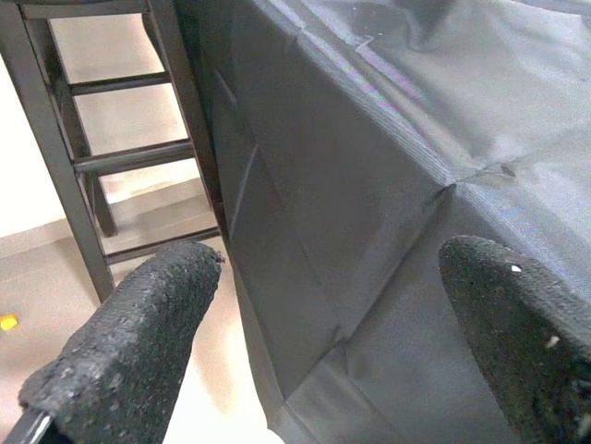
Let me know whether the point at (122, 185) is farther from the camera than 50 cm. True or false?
true
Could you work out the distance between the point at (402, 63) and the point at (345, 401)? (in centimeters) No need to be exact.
27
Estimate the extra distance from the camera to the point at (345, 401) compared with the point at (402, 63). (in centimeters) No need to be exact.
12
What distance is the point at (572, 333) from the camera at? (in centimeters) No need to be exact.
6
